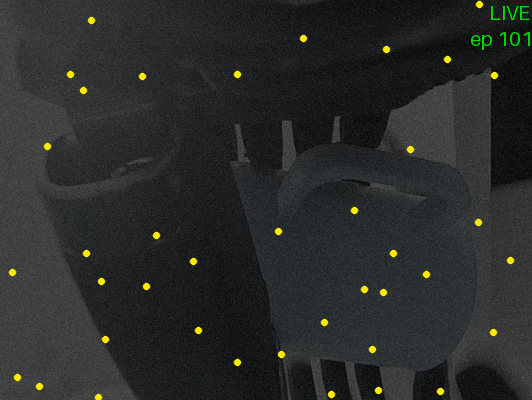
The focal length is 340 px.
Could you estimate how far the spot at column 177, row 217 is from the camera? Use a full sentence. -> The spot at column 177, row 217 sits 6.1 cm from the camera.
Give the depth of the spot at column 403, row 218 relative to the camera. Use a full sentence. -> The depth of the spot at column 403, row 218 is 11.1 cm.
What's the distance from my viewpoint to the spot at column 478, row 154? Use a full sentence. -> The spot at column 478, row 154 appears at a camera distance of 41.6 cm.
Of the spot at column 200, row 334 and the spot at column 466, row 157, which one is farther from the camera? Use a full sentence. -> When the spot at column 466, row 157 and the spot at column 200, row 334 are compared by camera distance, the farther is the spot at column 466, row 157.
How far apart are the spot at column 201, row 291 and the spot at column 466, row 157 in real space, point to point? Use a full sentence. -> The 3D distance between the spot at column 201, row 291 and the spot at column 466, row 157 comes to 43.7 cm.
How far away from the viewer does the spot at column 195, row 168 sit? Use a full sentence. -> The camera is separated from the spot at column 195, row 168 by 6.3 cm.
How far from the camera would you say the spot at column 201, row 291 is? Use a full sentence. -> The camera is separated from the spot at column 201, row 291 by 6.7 cm.
